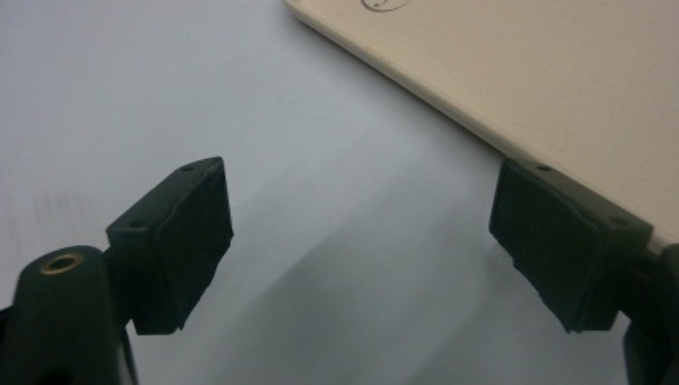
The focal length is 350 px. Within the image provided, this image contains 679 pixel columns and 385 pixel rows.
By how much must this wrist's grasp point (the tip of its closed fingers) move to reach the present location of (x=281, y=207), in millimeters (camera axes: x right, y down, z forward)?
(-27, 10, 23)

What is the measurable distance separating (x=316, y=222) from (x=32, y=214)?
13.4 centimetres

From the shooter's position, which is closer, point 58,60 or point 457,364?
point 457,364

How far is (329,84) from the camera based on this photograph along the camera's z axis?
0.512 ft

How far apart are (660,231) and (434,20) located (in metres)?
0.117

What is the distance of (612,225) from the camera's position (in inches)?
2.51

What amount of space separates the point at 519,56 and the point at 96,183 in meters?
0.189

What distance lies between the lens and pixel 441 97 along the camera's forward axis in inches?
4.95

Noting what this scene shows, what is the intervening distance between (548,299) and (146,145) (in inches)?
6.60

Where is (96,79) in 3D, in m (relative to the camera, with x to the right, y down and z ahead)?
(-0.139, -0.065, 0.197)

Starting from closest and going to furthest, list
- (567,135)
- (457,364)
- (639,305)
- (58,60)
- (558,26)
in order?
(639,305) < (457,364) < (567,135) < (558,26) < (58,60)

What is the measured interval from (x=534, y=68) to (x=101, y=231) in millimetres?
185

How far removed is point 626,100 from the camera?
0.389 feet

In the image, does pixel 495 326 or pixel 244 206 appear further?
pixel 244 206

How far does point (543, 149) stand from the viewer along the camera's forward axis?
117mm

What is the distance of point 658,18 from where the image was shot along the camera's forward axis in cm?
13.2

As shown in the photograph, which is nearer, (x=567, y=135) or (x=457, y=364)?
(x=457, y=364)

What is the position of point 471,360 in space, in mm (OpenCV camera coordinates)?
(36, 46, 94)

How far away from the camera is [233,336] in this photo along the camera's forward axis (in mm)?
111

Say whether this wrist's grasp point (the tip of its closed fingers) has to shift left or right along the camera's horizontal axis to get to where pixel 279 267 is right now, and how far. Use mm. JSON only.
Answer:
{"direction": "left", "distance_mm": 25}

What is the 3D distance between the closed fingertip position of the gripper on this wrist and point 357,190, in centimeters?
2.0

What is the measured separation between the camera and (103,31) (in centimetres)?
22.1

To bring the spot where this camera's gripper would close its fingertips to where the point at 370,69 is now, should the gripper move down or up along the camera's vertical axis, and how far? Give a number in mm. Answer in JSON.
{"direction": "up", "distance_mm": 50}

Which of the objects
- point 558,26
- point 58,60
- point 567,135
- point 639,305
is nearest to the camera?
point 639,305

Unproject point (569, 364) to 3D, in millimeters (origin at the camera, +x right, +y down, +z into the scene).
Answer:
(59, 44, 89)

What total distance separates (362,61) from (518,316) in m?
0.120

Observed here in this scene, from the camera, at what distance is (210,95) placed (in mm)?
170
